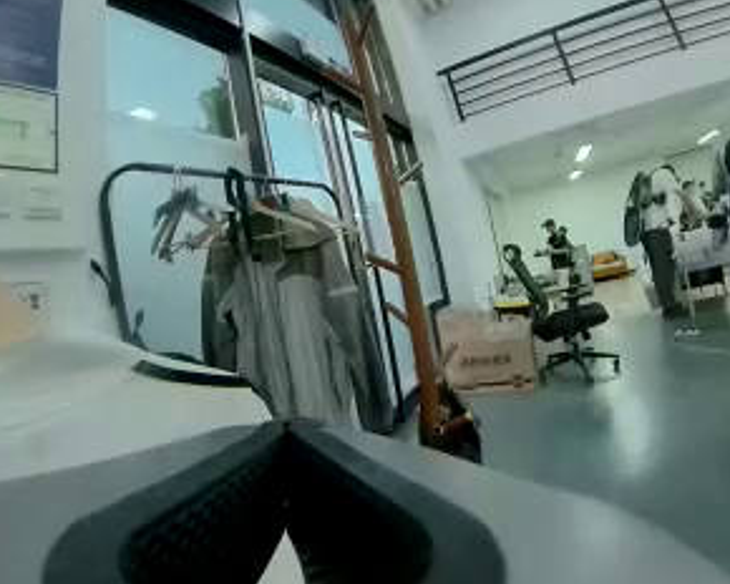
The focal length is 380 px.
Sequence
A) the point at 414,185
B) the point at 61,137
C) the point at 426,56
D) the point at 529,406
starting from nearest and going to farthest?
1. the point at 61,137
2. the point at 529,406
3. the point at 414,185
4. the point at 426,56

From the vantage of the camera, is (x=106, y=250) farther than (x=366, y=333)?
No

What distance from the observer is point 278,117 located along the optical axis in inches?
76.82

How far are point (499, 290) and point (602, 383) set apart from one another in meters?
2.15

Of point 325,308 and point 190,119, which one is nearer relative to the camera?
point 325,308

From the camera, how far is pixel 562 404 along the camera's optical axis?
2642mm

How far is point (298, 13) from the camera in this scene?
8.393 feet

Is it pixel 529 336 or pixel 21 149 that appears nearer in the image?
pixel 21 149

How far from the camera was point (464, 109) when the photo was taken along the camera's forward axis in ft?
15.73

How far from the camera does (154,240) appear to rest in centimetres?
101.8

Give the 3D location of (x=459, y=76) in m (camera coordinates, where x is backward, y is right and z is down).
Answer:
(-4.682, 1.381, -2.864)

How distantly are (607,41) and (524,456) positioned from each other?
4859mm

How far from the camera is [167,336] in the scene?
111.7cm

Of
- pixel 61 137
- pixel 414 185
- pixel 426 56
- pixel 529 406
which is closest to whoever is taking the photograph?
pixel 61 137

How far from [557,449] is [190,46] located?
9.414ft

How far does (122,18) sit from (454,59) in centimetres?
465.9

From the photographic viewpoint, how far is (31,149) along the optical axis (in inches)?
22.71

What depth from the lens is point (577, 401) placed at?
2607 millimetres

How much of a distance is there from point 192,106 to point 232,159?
1.022 ft

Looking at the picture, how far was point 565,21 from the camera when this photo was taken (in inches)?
156.47

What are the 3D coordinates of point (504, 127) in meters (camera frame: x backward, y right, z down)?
(-4.584, 1.867, -2.057)

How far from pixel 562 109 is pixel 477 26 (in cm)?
161.1

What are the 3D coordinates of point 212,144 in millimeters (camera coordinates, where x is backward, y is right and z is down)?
(-1526, -677, -657)
